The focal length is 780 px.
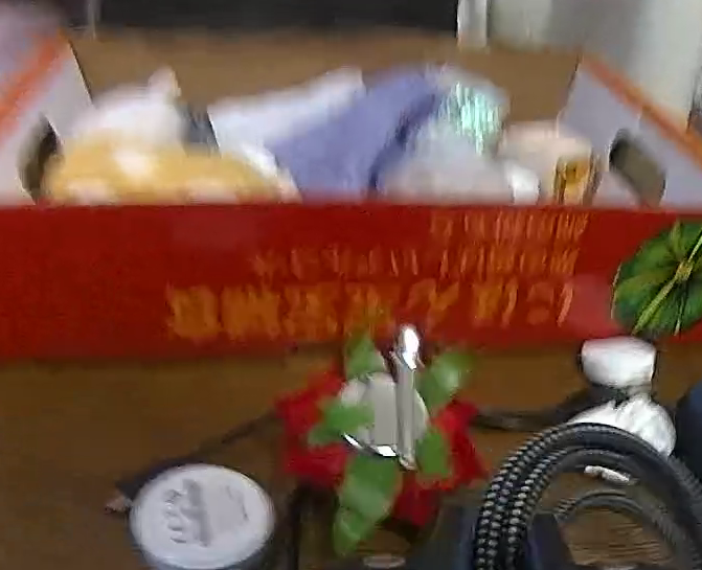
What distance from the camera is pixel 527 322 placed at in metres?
0.302

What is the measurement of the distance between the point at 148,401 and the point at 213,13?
32.4 cm

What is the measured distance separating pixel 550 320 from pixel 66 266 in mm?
185

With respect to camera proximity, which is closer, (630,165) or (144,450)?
(144,450)

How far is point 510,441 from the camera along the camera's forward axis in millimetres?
262

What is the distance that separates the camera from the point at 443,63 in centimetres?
45.9

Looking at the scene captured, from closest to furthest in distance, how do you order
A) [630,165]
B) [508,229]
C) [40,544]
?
[40,544]
[508,229]
[630,165]

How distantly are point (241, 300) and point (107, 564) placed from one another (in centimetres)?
10.4

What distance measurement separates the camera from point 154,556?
0.206m

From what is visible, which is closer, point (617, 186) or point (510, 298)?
point (510, 298)

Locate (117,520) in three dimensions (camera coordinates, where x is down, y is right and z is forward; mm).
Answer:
(70, -74, 225)

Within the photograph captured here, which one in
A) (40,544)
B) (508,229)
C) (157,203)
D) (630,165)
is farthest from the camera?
(630,165)

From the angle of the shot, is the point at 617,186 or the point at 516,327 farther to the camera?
the point at 617,186

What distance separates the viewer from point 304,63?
1.471 ft

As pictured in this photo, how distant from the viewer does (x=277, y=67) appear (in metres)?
0.447

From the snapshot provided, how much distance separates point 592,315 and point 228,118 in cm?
24.7

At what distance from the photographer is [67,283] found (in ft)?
0.857

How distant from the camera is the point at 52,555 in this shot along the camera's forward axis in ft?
0.692

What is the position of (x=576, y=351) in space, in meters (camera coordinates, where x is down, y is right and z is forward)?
(0.027, 0.092, 0.308)

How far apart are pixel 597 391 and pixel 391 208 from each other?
4.16 inches

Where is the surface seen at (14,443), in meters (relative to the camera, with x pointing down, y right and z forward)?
(0.052, -0.119, 0.250)

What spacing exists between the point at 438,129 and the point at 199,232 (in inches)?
6.70

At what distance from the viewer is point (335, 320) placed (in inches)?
11.32
